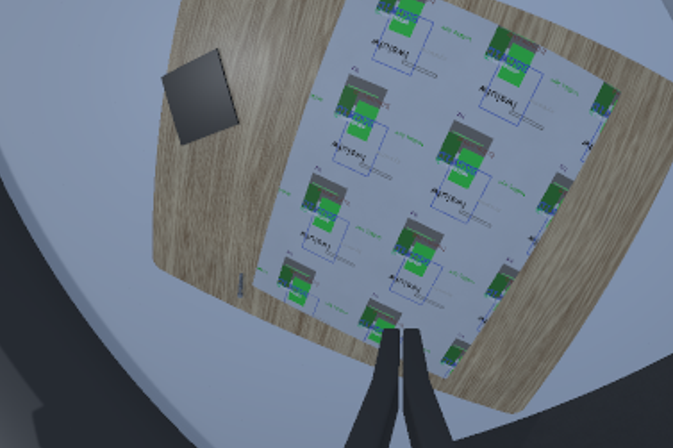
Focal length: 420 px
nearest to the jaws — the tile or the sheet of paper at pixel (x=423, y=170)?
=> The sheet of paper is closer.
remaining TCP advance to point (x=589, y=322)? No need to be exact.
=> Still 167 mm.
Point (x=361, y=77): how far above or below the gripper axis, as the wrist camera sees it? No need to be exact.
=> That's 39 mm up, gripper frame.
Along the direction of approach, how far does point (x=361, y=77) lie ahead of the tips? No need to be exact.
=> Looks like 227 mm.
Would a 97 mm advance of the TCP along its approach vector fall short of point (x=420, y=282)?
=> Yes.
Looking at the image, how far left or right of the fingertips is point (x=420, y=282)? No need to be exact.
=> 16 mm to the right, approximately.
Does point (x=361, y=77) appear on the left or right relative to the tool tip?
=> My answer: left.
